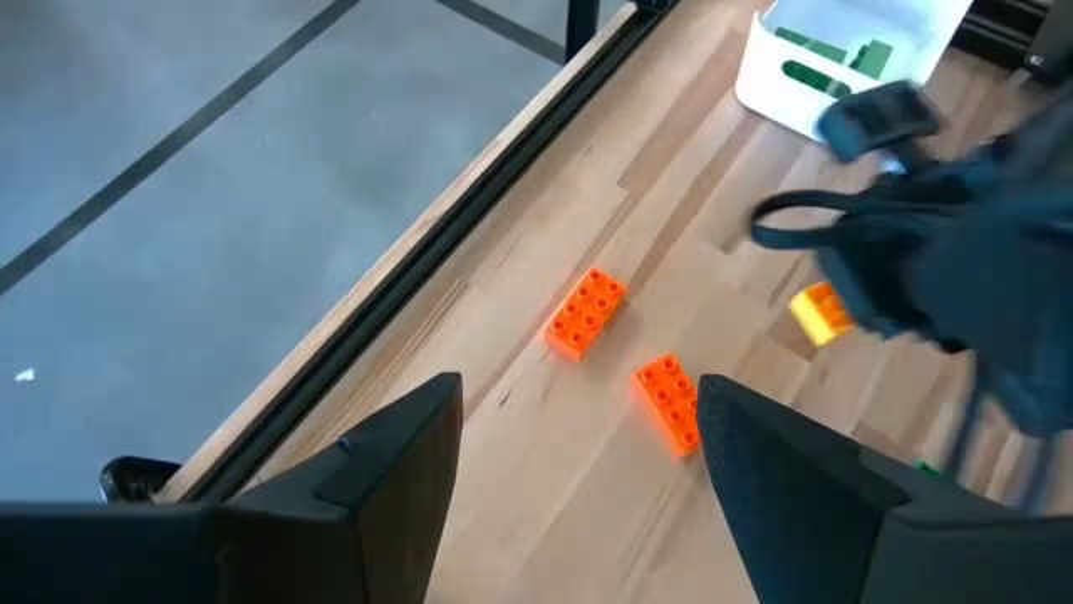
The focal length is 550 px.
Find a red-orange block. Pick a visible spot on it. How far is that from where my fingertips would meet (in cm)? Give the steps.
Where the fingertips would meet: pixel (590, 402), depth ≈ 11.0 cm
Red-orange block: pixel (582, 316), depth ≈ 39.6 cm
Forward = object depth − fingertip depth = 39.6 − 11.0 = 28.6 cm
Right of the fingertips ≈ 2.1 cm
Down from the fingertips ≈ -1.2 cm
Distance = √(forward² + right² + down²) = √(28.6² + 2.1² + (-1.2)²) = 28.7 cm
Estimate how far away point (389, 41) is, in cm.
171.7
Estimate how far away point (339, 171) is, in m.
1.513
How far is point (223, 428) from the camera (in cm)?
38.1
